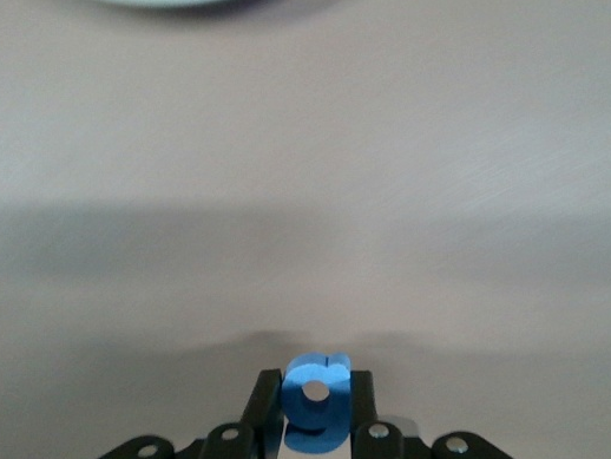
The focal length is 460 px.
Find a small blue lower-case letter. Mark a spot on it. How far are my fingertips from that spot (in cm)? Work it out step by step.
Where the fingertips would meet: pixel (315, 393), depth ~ 16.4 cm
Small blue lower-case letter: pixel (317, 423), depth ~ 14.8 cm
Forward = object depth - fingertip depth = 14.8 - 16.4 = -1.6 cm
Right of the fingertips ~ 0.2 cm
Down from the fingertips ~ 0.4 cm
Total distance = sqrt(forward**2 + right**2 + down**2) = sqrt((-1.6)**2 + 0.2**2 + 0.4**2) = 1.7 cm
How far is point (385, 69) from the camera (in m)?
0.20
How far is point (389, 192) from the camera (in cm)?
19.9
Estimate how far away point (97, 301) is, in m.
0.20
